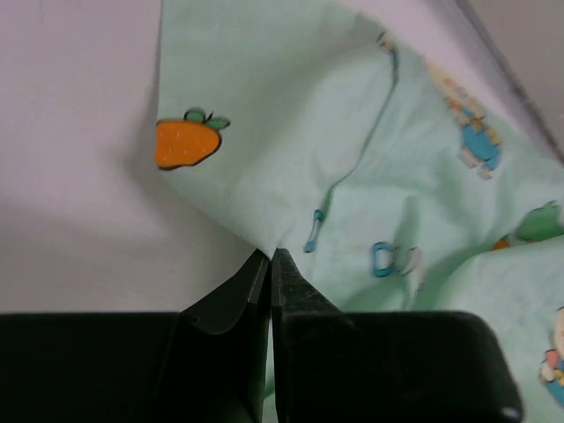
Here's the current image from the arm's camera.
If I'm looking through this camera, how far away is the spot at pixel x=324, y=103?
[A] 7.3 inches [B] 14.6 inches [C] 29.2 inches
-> A
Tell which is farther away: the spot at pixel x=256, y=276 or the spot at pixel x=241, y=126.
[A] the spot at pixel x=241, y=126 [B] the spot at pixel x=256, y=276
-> A
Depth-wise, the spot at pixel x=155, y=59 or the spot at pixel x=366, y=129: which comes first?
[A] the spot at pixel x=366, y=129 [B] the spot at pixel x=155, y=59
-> B
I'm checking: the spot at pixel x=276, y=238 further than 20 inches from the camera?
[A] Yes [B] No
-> B
